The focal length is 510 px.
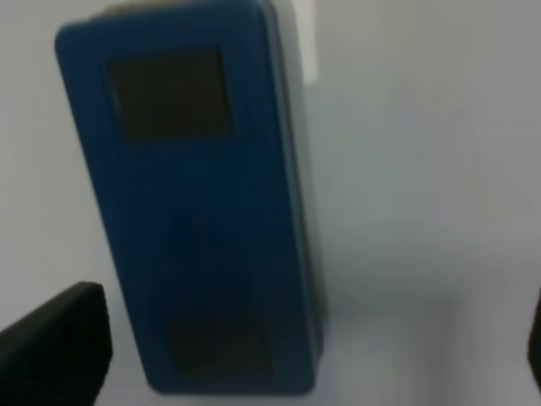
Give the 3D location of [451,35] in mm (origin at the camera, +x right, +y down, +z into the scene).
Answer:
(45, -41, 128)

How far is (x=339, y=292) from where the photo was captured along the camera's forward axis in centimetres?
15.9

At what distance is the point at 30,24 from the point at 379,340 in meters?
0.14

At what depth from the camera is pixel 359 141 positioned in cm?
14.3

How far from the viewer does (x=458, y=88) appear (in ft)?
0.43

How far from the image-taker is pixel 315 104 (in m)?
0.14

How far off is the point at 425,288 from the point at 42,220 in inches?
4.93

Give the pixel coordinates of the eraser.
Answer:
(198,219)

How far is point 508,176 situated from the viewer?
0.440 ft

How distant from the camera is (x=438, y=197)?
14.1 centimetres

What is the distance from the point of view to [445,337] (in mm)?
155

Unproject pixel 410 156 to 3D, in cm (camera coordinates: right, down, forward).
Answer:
(3.8, -1.2, 14.0)

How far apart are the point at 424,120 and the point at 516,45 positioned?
0.03 metres

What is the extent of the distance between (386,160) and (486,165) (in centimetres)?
2.5

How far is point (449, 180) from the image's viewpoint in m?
0.14
